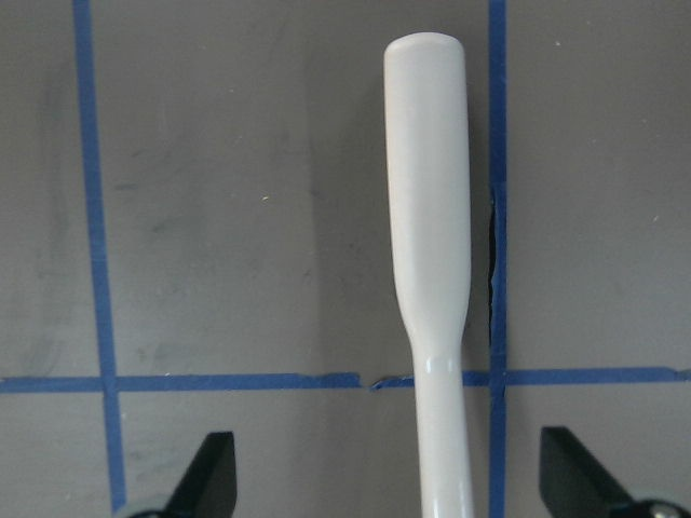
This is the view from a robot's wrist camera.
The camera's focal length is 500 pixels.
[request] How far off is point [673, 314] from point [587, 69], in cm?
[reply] approx. 15.2 centimetres
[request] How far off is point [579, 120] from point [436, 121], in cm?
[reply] approx. 10.1 centimetres
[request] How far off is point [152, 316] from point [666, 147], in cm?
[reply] approx. 31.6 centimetres
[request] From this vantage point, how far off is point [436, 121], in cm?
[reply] approx. 23.9 centimetres
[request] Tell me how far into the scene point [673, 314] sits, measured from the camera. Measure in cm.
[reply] approx. 29.7 centimetres
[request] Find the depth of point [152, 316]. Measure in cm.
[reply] approx. 30.1 centimetres
